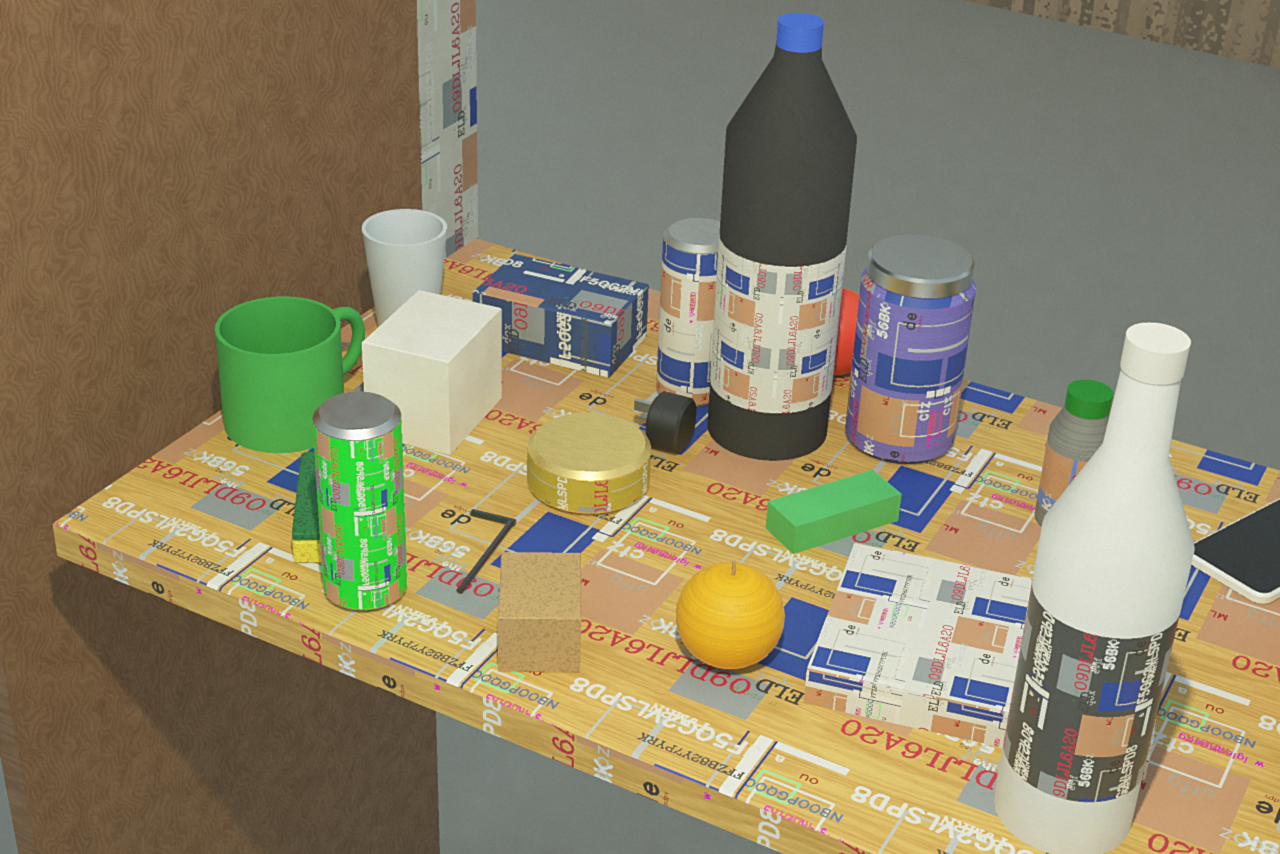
A string stretched from the box seen at (437, 367) to the can seen at (687, 308) would measure 0.19 meters.
Point (242, 214) lies at roughly 1.45 meters from the camera.
Between point (1057, 841) and the can seen at (687, 308), the lens is nearest to point (1057, 841).
The box seen at (437, 367) is at a depth of 1.32 meters.
As the crow flies, the bottle seen at (781, 254) to point (726, 664) is 0.29 meters.
The segment joining point (964, 89) and point (330, 319) has a length of 2.96 meters.
From the viewpoint of this photo, the bottle seen at (781, 254) is 1.28 meters away.
